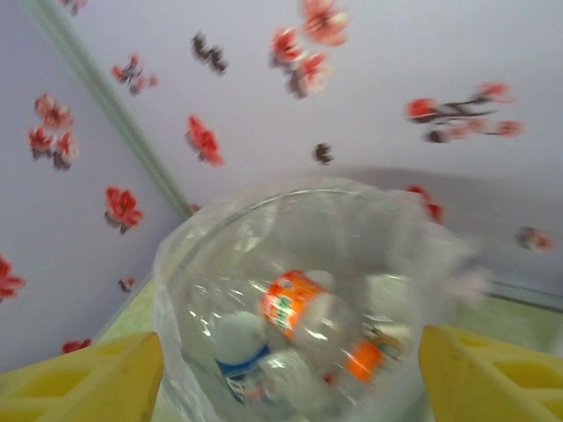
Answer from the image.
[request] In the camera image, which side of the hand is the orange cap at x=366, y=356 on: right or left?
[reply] right
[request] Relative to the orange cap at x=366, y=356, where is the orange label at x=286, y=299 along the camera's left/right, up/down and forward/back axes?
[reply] 7 centimetres to the left; 4 centimetres up; 3 centimetres forward
